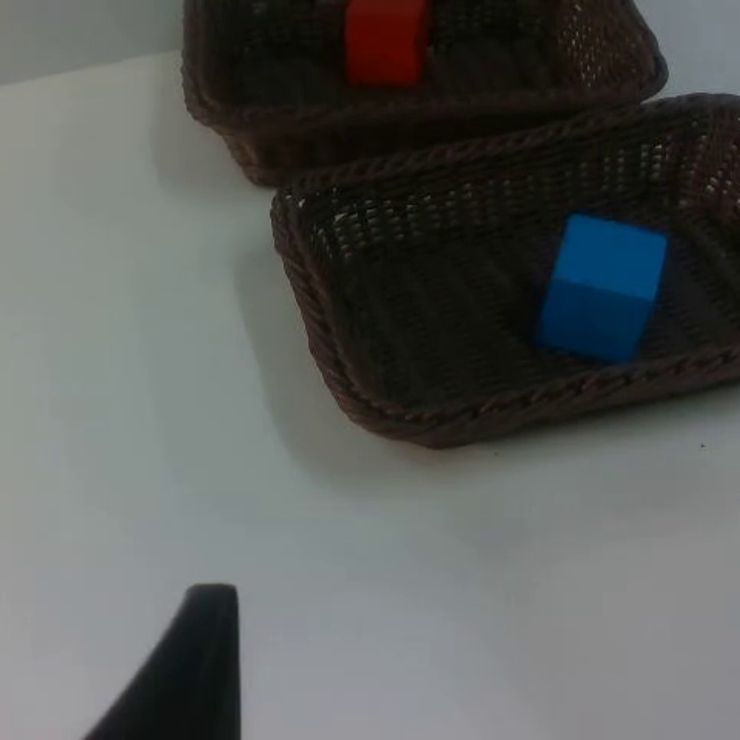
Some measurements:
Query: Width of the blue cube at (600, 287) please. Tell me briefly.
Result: Probably around 1.9 inches.
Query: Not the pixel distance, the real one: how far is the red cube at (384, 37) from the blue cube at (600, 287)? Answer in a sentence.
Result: The distance is about 10.4 inches.
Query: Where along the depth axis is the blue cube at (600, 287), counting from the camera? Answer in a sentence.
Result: It's 18.3 inches away.
